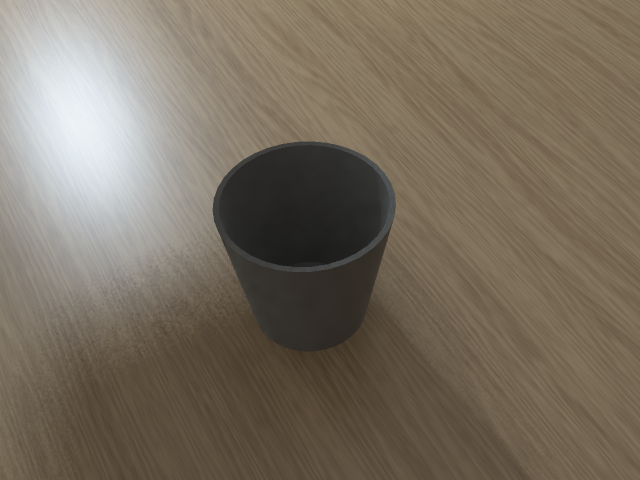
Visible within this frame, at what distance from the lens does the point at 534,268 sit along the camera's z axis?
512 mm

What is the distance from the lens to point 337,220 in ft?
1.612

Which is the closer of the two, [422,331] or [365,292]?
[365,292]

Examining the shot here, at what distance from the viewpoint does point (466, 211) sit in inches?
21.44

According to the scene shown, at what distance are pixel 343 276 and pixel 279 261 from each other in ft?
0.315

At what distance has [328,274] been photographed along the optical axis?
0.412 metres

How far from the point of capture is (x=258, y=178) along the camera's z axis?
469mm

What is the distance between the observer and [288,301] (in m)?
0.432

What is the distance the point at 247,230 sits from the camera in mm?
476

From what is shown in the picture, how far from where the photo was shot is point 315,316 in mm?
444

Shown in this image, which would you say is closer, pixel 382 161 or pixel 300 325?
pixel 300 325

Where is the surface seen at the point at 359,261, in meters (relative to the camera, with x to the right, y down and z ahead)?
(0.019, 0.010, 0.415)

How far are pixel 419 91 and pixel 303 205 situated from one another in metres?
0.179

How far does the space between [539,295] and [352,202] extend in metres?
0.120

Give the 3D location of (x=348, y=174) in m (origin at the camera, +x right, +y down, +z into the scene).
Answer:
(0.015, -0.035, 0.469)

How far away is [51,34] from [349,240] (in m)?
0.337

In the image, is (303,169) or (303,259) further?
(303,259)
